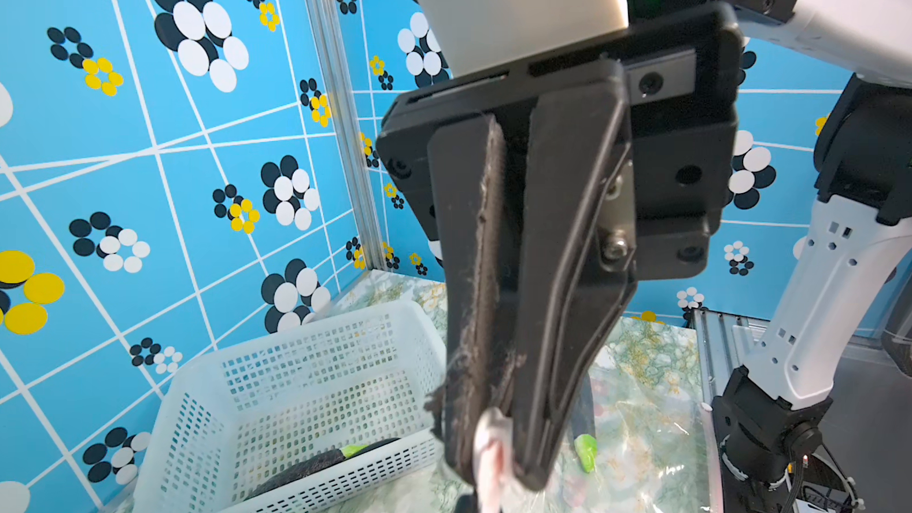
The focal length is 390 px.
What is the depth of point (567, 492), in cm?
49.0
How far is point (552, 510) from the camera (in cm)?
47.1
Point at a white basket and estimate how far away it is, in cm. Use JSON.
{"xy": [327, 385], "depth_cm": 63.8}
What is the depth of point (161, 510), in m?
0.400
